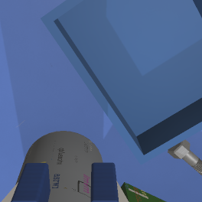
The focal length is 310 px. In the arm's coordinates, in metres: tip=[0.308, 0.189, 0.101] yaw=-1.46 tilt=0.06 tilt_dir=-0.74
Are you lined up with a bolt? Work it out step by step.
Bolt: at (190, 158)
Where the gripper would land: (75, 103)
Error right in the image ≈ 0.076 m
Error up in the image ≈ -0.037 m
Image right, in the arm's axes = (cos(yaw), sin(yaw)) = (cos(-1.46), sin(-1.46)) = (0.111, -0.994)
Image up, in the arm's axes = (-sin(yaw), cos(yaw)) = (0.994, 0.111)
Move = error right × image right + error up × image up = 0.076 × (0.111, -0.994) + (-0.037) × (0.994, 0.111) = (-0.028, -0.080) m
New position = tip + move = (0.308, 0.189) + (-0.028, -0.080) = (0.280, 0.109) m
Length of the move = √((-0.028)² + (-0.080)²) = 0.085 m
Lined up (within 0.02 m)? 0.085 ≥ 0.02, so no
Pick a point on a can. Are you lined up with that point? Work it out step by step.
Can: at (66, 197)
Where the gripper would land: (75, 103)
Error right in the image ≈ -0.003 m
Error up in the image ≈ -0.018 m
Image right, in the arm's axes = (cos(yaw), sin(yaw)) = (cos(-1.46), sin(-1.46)) = (0.111, -0.994)
Image up, in the arm's axes = (-sin(yaw), cos(yaw)) = (0.994, 0.111)
Move = error right × image right + error up × image up = -0.003 × (0.111, -0.994) + (-0.018) × (0.994, 0.111) = (-0.018, 0.001) m
New position = tip + move = (0.308, 0.189) + (-0.018, 0.001) = (0.290, 0.190) m
Length of the move = √((-0.018)² + 0.001²) = 0.018 m
Lined up (within 0.02 m)? 0.018 < 0.02, so yes
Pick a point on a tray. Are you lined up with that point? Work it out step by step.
Tray: at (155, 53)
Where the gripper would land: (75, 103)
Error right in the image ≈ 0.050 m
Error up in the image ≈ 0.032 m
Image right, in the arm's axes = (cos(yaw), sin(yaw)) = (cos(-1.46), sin(-1.46)) = (0.111, -0.994)
Image up, in the arm's axes = (-sin(yaw), cos(yaw)) = (0.994, 0.111)
Move = error right × image right + error up × image up = 0.050 × (0.111, -0.994) + 0.032 × (0.994, 0.111) = (0.037, -0.046) m
New position = tip + move = (0.308, 0.189) + (0.037, -0.046) = (0.345, 0.143) m
Length of the move = √(0.037² + (-0.046)²) = 0.059 m
Lined up (within 0.02 m)? 0.059 ≥ 0.02, so no
